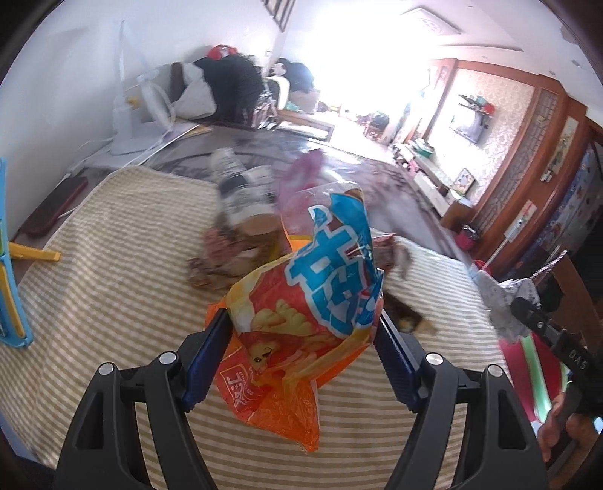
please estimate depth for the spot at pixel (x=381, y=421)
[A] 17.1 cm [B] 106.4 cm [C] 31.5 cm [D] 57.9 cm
[A] 17.1 cm
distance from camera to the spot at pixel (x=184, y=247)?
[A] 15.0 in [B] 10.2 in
[B] 10.2 in
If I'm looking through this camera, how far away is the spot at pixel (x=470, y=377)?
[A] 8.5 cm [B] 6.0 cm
[B] 6.0 cm
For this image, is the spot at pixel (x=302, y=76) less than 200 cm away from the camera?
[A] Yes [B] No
[B] No
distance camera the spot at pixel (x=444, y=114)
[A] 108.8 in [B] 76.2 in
[A] 108.8 in
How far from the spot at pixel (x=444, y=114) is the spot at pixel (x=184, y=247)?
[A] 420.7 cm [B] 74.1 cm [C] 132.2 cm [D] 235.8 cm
[A] 420.7 cm
